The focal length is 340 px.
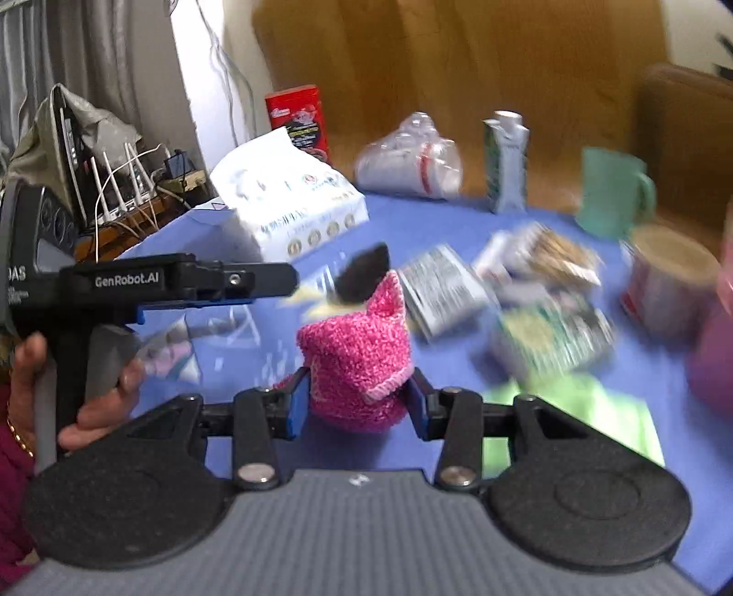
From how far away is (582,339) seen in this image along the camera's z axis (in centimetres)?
16.8

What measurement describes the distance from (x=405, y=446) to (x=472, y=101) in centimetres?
49.4

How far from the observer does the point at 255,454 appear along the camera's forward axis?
63mm

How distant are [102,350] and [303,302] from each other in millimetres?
173

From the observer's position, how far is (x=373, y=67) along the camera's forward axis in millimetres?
506

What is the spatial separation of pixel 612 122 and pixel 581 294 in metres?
0.311

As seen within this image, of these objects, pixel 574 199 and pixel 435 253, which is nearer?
pixel 435 253

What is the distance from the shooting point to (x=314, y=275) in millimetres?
324

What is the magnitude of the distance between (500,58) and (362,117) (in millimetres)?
288

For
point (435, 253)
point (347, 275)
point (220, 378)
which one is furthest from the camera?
point (347, 275)

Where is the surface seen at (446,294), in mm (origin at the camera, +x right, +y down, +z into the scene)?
(64, 2, 238)

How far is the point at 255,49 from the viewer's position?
62.1 cm

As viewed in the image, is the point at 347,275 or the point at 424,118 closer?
the point at 347,275

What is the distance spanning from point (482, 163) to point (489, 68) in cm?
15.5

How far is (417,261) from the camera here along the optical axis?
0.281 meters

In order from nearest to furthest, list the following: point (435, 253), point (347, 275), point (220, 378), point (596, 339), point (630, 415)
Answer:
point (630, 415)
point (596, 339)
point (220, 378)
point (435, 253)
point (347, 275)

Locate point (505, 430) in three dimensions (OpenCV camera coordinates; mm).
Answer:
(42, 39, 84)

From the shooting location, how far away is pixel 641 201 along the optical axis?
0.279 metres

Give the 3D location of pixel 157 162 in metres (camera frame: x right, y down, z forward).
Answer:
(-0.507, -0.330, 0.714)

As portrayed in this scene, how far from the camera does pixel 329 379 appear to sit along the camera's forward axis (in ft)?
0.415

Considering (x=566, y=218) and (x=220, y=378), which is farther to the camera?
(x=566, y=218)

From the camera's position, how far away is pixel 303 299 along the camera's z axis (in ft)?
0.968

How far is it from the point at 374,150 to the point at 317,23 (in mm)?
306
